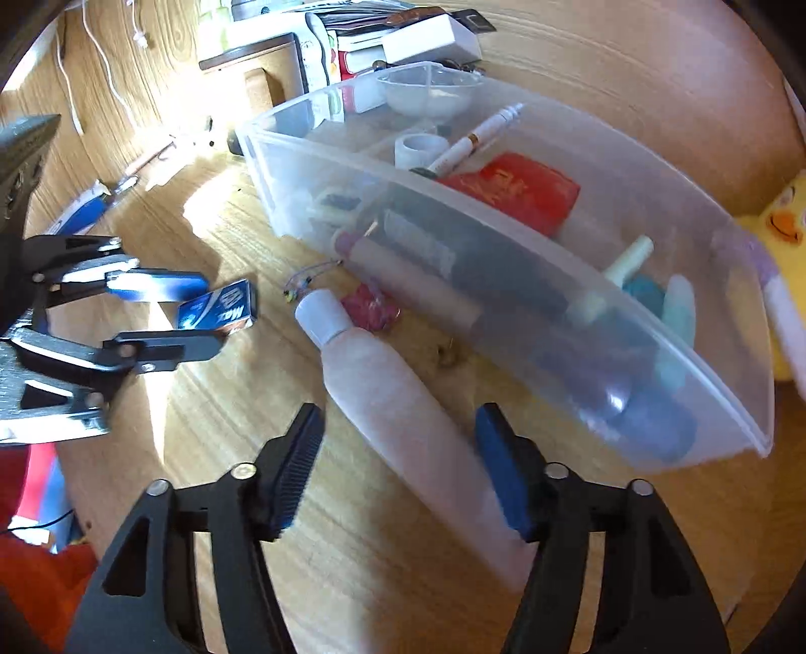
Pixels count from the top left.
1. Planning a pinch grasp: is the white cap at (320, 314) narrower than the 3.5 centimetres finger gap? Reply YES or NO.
YES
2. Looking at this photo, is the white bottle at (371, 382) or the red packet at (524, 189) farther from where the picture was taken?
It's the red packet.
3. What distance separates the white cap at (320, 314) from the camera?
That's 12.8 centimetres.
